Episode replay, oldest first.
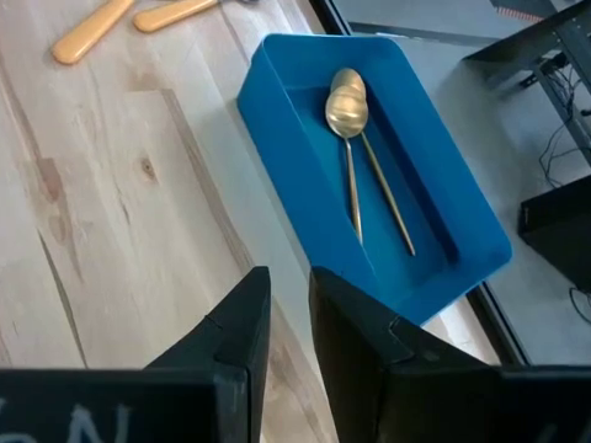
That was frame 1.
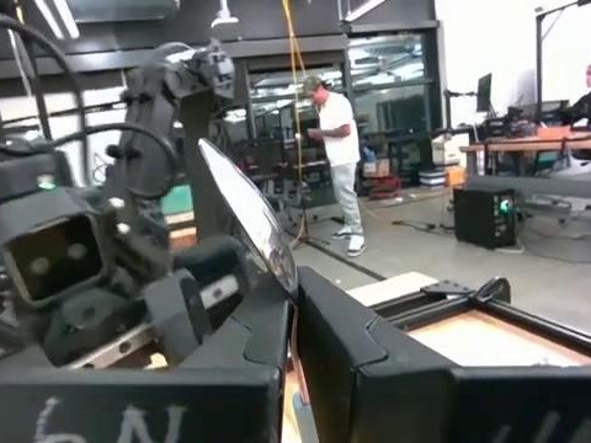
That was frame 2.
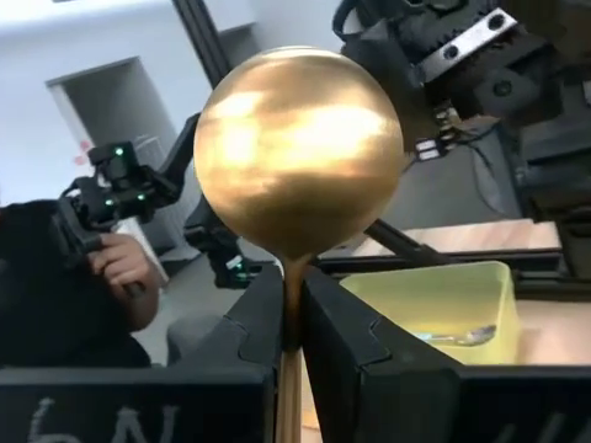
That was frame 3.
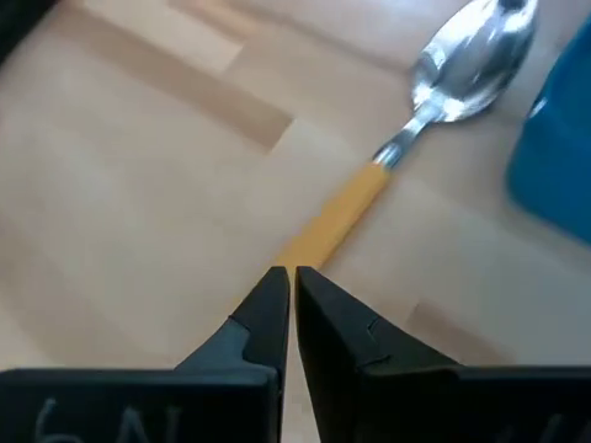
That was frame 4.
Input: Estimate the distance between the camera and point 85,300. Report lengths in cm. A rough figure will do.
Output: 20 cm.
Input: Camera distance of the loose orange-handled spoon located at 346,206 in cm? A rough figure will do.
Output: 18 cm.
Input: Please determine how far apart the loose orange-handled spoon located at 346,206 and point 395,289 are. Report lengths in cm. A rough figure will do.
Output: 4 cm.
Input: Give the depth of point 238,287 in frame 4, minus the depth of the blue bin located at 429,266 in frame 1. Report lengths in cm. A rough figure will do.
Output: -24 cm.
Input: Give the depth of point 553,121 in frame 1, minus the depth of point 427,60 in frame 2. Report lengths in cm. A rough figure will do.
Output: -220 cm.
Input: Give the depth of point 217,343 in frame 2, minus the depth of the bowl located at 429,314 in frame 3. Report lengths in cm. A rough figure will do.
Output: -41 cm.
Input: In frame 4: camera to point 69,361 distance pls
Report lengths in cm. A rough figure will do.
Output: 19 cm.
